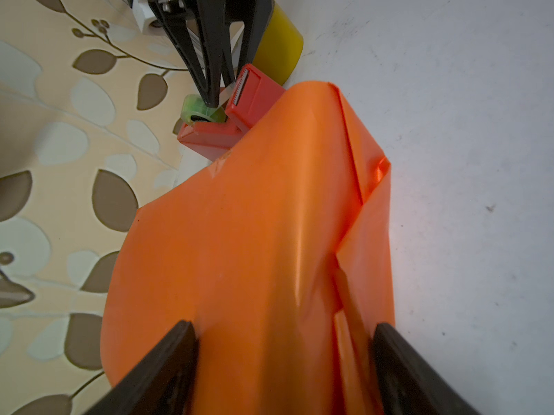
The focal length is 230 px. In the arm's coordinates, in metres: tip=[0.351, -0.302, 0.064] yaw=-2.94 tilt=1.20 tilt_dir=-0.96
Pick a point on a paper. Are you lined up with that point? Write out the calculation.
Paper: pixel (242, 233)
Spot straight below the gripper: (284, 341)
Gap right in the picture ≈ 0.003 m
Gap up in the picture ≈ 0.035 m
Picture right, in the arm's axes = (cos(yaw), sin(yaw)) = (cos(-2.94), sin(-2.94)) = (-0.980, -0.200)
Picture up, in the arm's axes = (-sin(yaw), cos(yaw)) = (0.200, -0.980)
Move = gap right × picture right + gap up × picture up = 0.003 × (-0.980, -0.200) + 0.035 × (0.200, -0.980) = (0.004, -0.035) m
Target = tip + move = (0.351, -0.302) + (0.004, -0.035) = (0.355, -0.337) m
Distance to move = √(0.004² + (-0.035)²) = 0.035 m
Lined up (within 0.02 m)? 0.035 ≥ 0.02, so no
